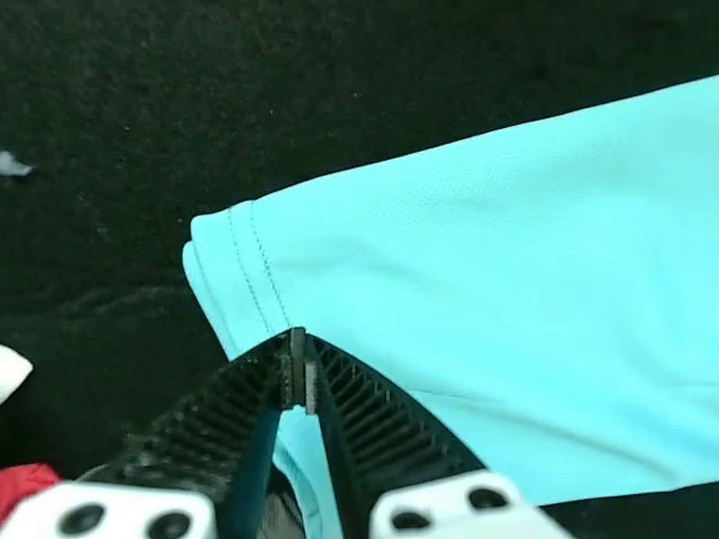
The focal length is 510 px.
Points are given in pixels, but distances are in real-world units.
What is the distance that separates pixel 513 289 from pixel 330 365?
0.238ft

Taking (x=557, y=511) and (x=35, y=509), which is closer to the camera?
(x=35, y=509)

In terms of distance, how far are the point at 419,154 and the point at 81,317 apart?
0.408ft

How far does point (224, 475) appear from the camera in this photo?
0.081 m

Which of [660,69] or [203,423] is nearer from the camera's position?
[203,423]

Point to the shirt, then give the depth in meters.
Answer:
(494, 258), 0.159 meters

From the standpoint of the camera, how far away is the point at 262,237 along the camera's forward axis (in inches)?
6.06

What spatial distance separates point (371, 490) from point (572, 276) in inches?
4.23

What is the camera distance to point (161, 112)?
0.157 metres

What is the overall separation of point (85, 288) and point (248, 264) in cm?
6.0

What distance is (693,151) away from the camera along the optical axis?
14.9cm

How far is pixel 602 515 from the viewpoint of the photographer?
198mm

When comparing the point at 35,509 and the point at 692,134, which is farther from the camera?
the point at 692,134

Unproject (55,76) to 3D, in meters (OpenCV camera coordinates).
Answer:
(-0.087, -0.055, 0.153)

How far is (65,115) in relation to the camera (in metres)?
0.157

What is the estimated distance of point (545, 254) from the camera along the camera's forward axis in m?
0.158

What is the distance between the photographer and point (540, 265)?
159 mm

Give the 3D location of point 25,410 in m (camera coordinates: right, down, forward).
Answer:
(-0.115, 0.054, 0.183)
